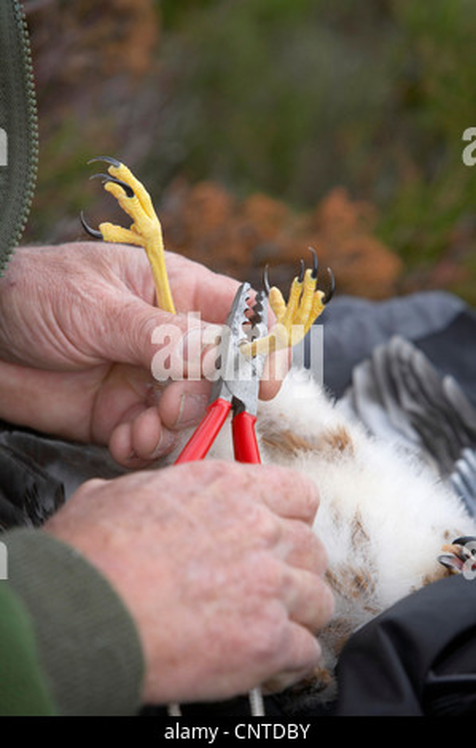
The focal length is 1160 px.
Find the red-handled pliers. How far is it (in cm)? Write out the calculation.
Location: (234, 382)
Edge pixels: (201, 459), (249, 284)
Size in the image = sqrt((249 - 201)**2 + (459 - 284)**2) = 181 px
Real size ~ 8.0 cm
Depth = focal length * real size / size in the image = 1160 * 8.0 / 181 = 51.3 cm
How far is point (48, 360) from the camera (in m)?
0.58
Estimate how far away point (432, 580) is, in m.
0.51
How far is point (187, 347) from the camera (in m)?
0.51
